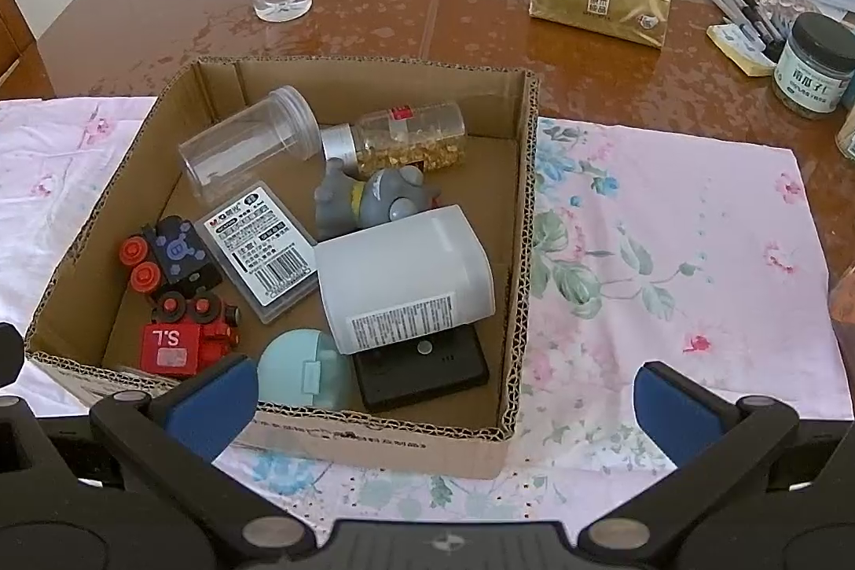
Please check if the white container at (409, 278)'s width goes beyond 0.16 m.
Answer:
no
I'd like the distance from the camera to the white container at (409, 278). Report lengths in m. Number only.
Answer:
0.281
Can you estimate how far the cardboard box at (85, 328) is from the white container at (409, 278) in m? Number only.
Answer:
0.196
